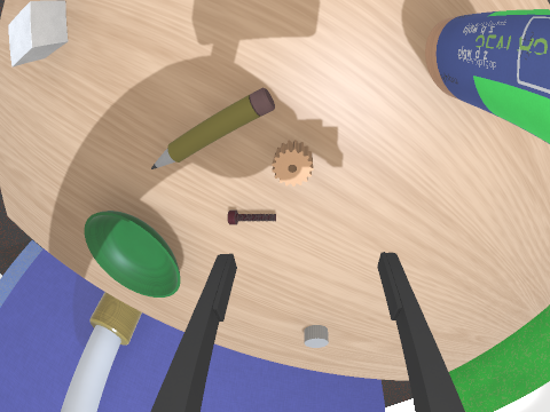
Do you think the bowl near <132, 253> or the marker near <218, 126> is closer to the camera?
The marker.
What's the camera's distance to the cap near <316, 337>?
Around 26.5 cm.
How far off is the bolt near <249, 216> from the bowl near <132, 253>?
Around 14.8 cm.
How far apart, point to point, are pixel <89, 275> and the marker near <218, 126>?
Around 31.5 cm.
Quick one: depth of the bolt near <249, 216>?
Around 18.6 cm.
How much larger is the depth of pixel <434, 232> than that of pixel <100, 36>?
Around 6.5 cm.
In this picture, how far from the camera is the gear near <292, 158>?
Around 14.5 cm.
